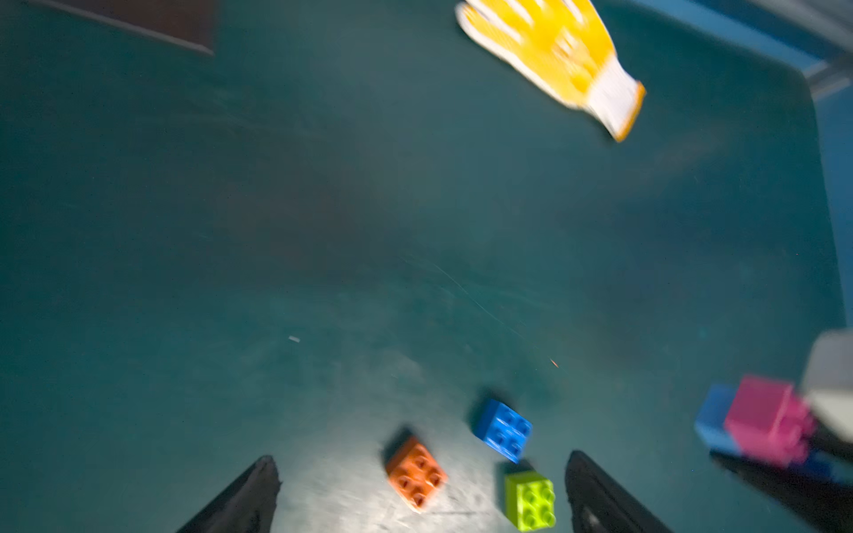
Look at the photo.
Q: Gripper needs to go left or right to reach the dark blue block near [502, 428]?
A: right
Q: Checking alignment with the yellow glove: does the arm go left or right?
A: right
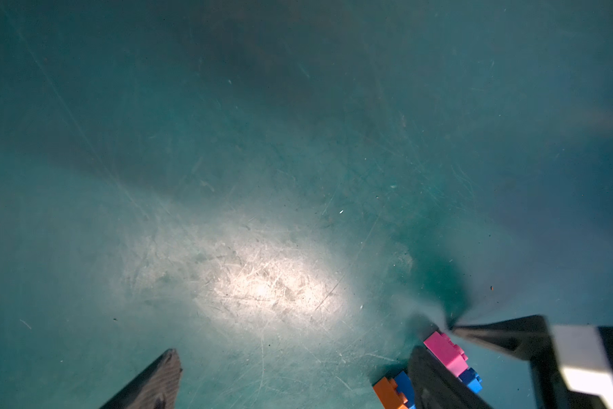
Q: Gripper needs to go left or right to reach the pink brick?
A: right
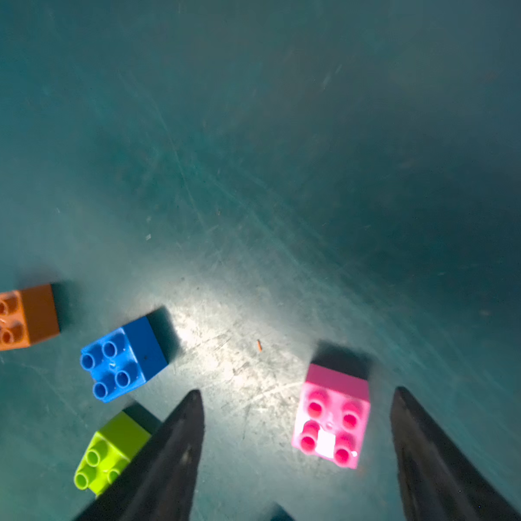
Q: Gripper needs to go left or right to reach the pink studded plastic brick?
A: right
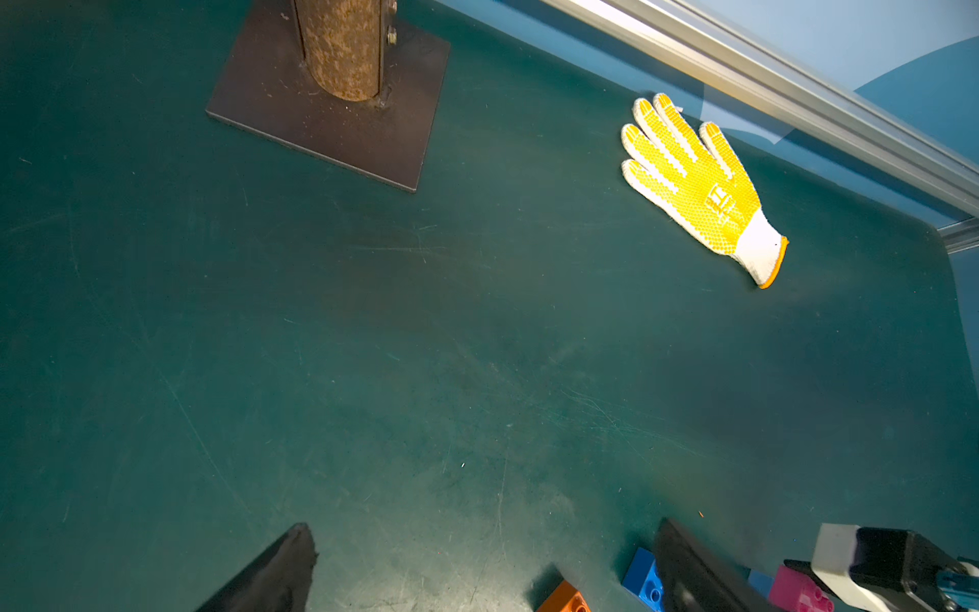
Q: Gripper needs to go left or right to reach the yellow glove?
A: right
